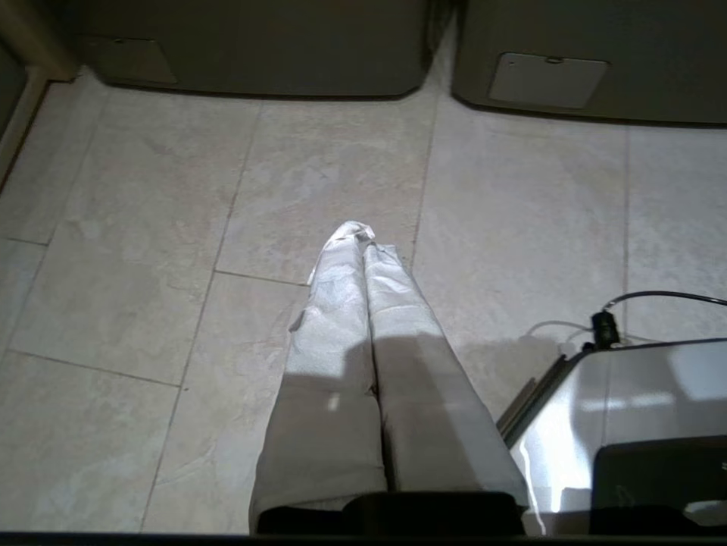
<question>Give me the range from the camera to the spot at pixel (41, 514). No need to be exact.</question>
<answer>approximately 75 cm</answer>
<question>From the camera's point of view, is the spot at pixel (207, 215) or the spot at pixel (613, 390) farther away?</question>
<answer>the spot at pixel (207, 215)</answer>
<question>200 cm — is the floor tiles at (134, 303) closer than that to the camera?</question>
<answer>yes</answer>
<question>Work out how far the spot at pixel (179, 259) is from the camera's viewpoint. No need to be exact.</question>
<answer>approximately 89 cm</answer>
<question>Is the gap between the camera and the spot at pixel (168, 443) smaller than 50 cm?</question>
<answer>no</answer>
<question>Can you tell how far the spot at pixel (96, 276) is from the camera? No need to be exact.</question>
<answer>approximately 89 cm</answer>
<question>How far does the camera sit from the spot at pixel (56, 396)? No need to be exact.</question>
<answer>approximately 82 cm</answer>
<question>How far apart, point to point, are the spot at pixel (56, 396) and the floor tiles at (134, 303)? No need to be exact.</question>
<answer>approximately 21 cm</answer>
